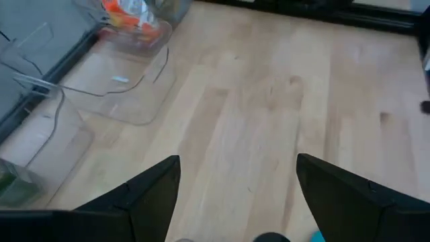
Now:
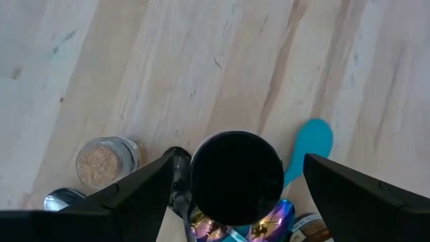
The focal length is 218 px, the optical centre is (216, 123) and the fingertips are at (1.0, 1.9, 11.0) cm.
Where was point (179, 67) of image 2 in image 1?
[225, 192]
